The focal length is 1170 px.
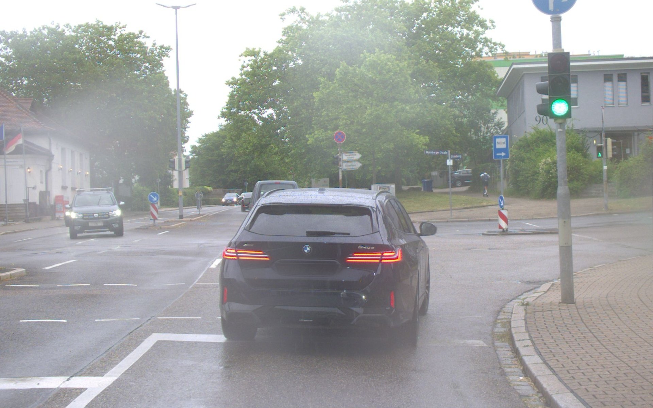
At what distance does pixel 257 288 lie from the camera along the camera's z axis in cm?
1008

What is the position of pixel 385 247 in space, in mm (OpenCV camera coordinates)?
(529, 402, 10023)

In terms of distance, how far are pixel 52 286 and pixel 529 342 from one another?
28.6 feet

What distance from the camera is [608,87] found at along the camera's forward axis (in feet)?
244

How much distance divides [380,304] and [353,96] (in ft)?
174

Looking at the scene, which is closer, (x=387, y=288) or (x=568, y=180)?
(x=387, y=288)

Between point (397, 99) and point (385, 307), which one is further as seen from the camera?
point (397, 99)

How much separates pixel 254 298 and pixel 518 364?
2370 mm

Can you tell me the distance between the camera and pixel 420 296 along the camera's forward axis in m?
10.0

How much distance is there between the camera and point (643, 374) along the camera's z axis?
351 inches

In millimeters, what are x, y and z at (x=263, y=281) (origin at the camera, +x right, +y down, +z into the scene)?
(-538, 713, 10213)

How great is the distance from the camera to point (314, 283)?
10058mm

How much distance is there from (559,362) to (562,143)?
60.0 m

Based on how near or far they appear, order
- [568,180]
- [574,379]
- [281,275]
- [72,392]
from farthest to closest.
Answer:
[568,180] → [281,275] → [574,379] → [72,392]

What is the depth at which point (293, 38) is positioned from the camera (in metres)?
78.4

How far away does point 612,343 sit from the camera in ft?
35.2

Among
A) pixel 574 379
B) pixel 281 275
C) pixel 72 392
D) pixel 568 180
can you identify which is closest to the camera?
pixel 72 392

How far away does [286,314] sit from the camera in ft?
33.2

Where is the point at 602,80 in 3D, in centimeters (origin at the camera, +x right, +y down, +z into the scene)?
(1776, -757, 7440)

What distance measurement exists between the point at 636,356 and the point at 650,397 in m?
1.88

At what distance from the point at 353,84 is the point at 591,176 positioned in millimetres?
13761

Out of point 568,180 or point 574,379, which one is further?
point 568,180

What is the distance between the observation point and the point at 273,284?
10.0 m
